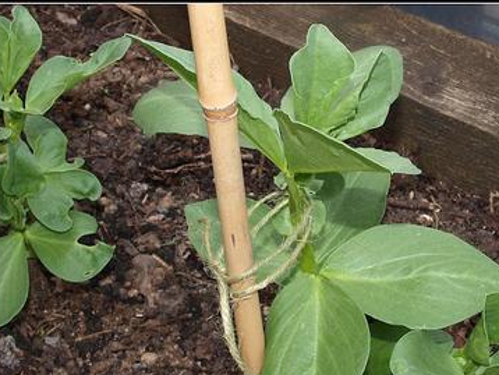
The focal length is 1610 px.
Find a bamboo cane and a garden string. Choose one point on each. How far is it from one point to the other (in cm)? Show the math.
Bamboo cane: at (230, 197), depth: about 60.6 cm
Garden string: at (247, 292), depth: about 62.6 cm
Difference across the image: about 3.7 cm
Depth difference = 62.6 - 60.6 = 2.0 cm
Total distance = sqrt(difference across the image^2 + depth difference^2) = sqrt(3.7^2 + 2.0^2) = 4.2 cm
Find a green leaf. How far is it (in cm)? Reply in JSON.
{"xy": [416, 275], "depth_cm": 64.7}
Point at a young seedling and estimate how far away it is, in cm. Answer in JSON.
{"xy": [331, 243], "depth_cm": 68.9}
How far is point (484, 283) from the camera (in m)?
0.65
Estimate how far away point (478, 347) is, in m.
0.65
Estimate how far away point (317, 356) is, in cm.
63.3
